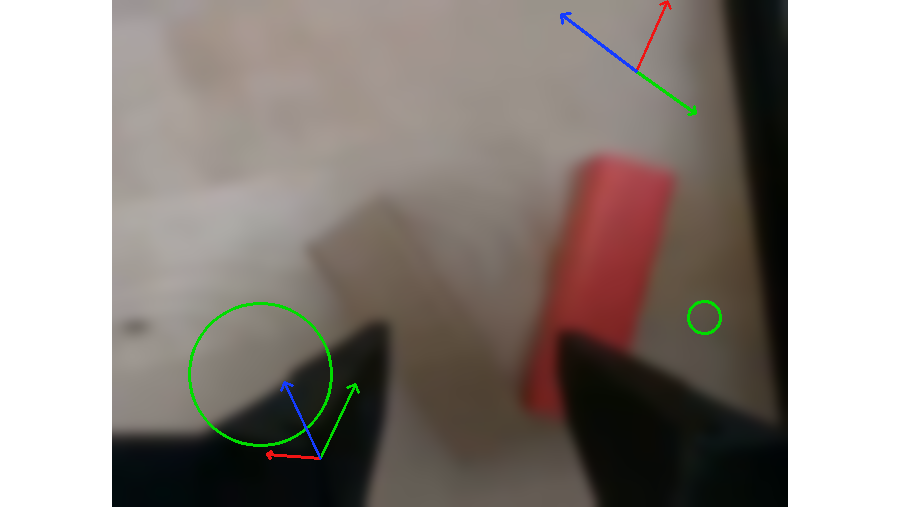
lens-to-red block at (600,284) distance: 13.4 cm.
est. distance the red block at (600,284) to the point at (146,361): 13.2 cm.
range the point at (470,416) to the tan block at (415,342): 2.8 cm.
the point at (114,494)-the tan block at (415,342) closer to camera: The point at (114,494).
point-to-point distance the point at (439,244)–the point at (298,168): 4.6 cm.
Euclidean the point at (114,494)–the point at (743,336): 16.7 cm.
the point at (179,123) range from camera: 12.9 cm.
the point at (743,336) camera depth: 15.2 cm.
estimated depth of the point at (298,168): 13.4 cm.
